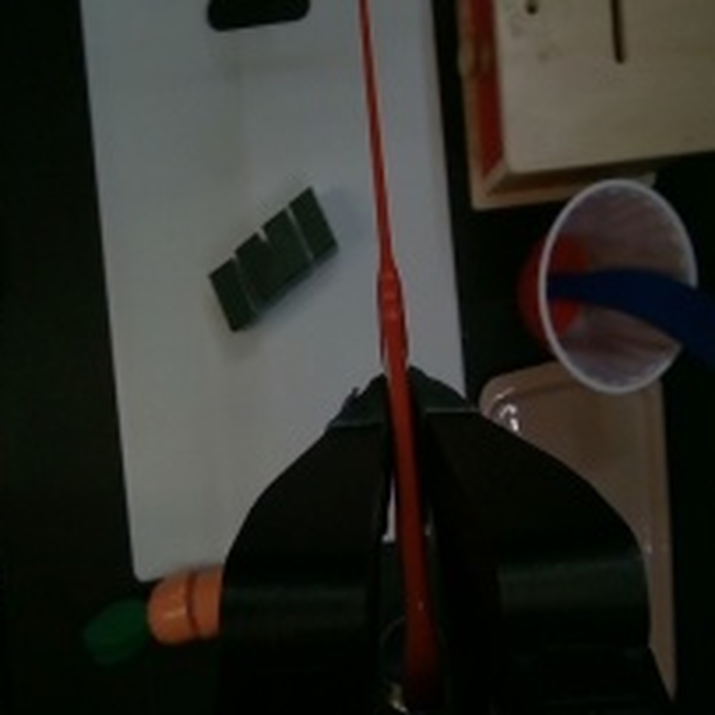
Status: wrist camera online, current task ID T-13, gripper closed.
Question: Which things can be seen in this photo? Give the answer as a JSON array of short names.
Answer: ["white board", "dark green segmented block", "thin red tool", "black gripper", "white cup", "blue strip", "red object by the cup", "wooden box", "brownish tray", "orange object with green end"]

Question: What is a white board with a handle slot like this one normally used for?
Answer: It is normally used as a surface for cutting food on.

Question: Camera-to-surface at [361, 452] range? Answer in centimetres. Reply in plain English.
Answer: I'd estimate 10.2 centimetres.

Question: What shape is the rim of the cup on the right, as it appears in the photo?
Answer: A rounded oval

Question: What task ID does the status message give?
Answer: T-13

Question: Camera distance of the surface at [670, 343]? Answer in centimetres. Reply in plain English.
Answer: Looks like 33.4 centimetres.

